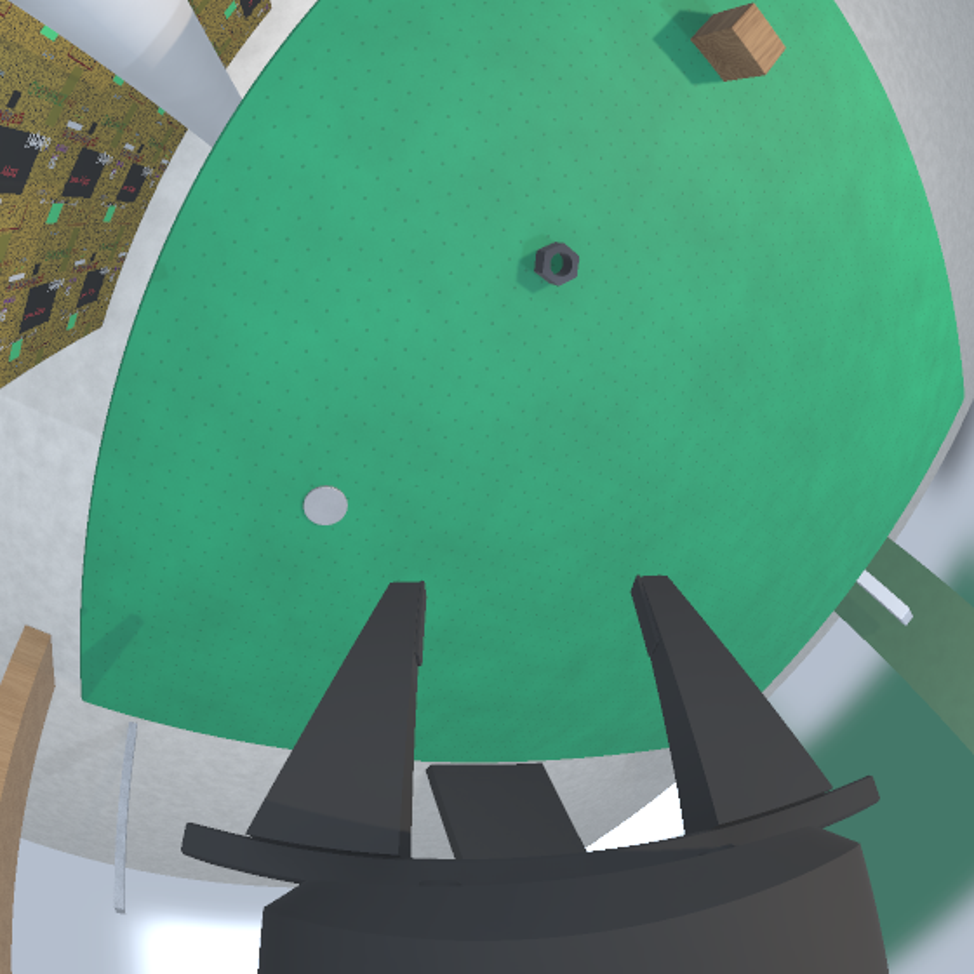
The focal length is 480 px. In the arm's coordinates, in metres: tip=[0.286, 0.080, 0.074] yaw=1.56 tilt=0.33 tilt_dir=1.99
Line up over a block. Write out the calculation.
Block: at (740, 42)
Spot straight below the gripper: (402, 373)
Error right in the image ≈ 0.174 m
Error up in the image ≈ 0.197 m
Image right, in the arm's axes = (cos(yaw), sin(yaw)) = (cos(1.56), sin(1.56)) = (0.011, 1.000)
Image up, in the arm's axes = (-sin(yaw), cos(yaw)) = (-1.000, 0.011)
Move = error right × image right + error up × image up = 0.174 × (0.011, 1.000) + 0.197 × (-1.000, 0.011) = (-0.195, 0.176) m
Goal = tip + move = (0.286, 0.080) + (-0.195, 0.176) = (0.091, 0.256) m
Distance to move = √((-0.195)² + 0.176²) = 0.263 m
Lined up to begin with (within 0.02 m)? 0.263 ≥ 0.02, so no
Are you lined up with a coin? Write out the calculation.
Coin: at (326, 505)
Spot straight below the gripper: (402, 373)
Error right in the image ≈ -0.047 m
Error up in the image ≈ -0.067 m
Image right, in the arm's axes = (cos(yaw), sin(yaw)) = (cos(1.56), sin(1.56)) = (0.011, 1.000)
Image up, in the arm's axes = (-sin(yaw), cos(yaw)) = (-1.000, 0.011)
Move = error right × image right + error up × image up = -0.047 × (0.011, 1.000) + (-0.067) × (-1.000, 0.011) = (0.066, -0.048) m
Goal = tip + move = (0.286, 0.080) + (0.066, -0.048) = (0.352, 0.032) m
Distance to move = √(0.066² + (-0.048)²) = 0.082 m
Lined up (within 0.02 m)? 0.082 ≥ 0.02, so no
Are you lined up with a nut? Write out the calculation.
Nut: at (566, 266)
Spot straight below the gripper: (402, 373)
Error right in the image ≈ 0.084 m
Error up in the image ≈ 0.051 m
Image right, in the arm's axes = (cos(yaw), sin(yaw)) = (cos(1.56), sin(1.56)) = (0.011, 1.000)
Image up, in the arm's axes = (-sin(yaw), cos(yaw)) = (-1.000, 0.011)
Move = error right × image right + error up × image up = 0.084 × (0.011, 1.000) + 0.051 × (-1.000, 0.011) = (-0.050, 0.085) m
Goal = tip + move = (0.286, 0.080) + (-0.050, 0.085) = (0.236, 0.165) m
Distance to move = √((-0.050)² + 0.085²) = 0.099 m
Lined up (within 0.02 m)? 0.099 ≥ 0.02, so no
